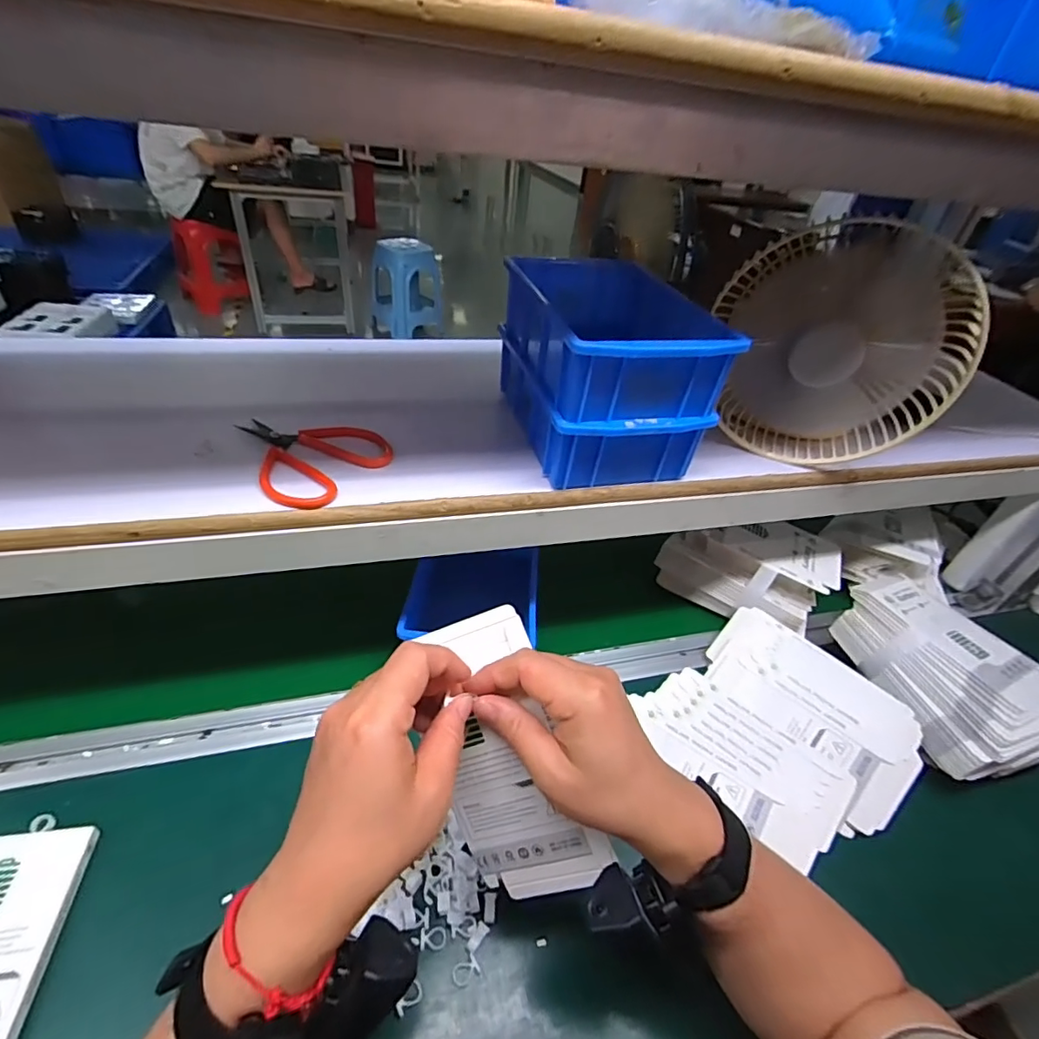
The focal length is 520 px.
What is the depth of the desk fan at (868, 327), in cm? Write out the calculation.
Edge pixels: (712, 315), (991, 315)
Real span across the view ≈ 25.0 cm
Apparent span = 991 − 712 = 279 px
Depth = focal length × real span ÷ apparent span = 520 × 25.0 ÷ 279 = 46.6 cm
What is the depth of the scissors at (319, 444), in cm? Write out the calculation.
Edge pixels: (241, 431), (389, 443)
Real span across the view ≈ 11.7 cm
Apparent span = √((389 − 241)² + (443 − 431)²) = 148 px
Depth = focal length × real span ÷ apparent span = 520 × 11.7 ÷ 148 = 41.1 cm
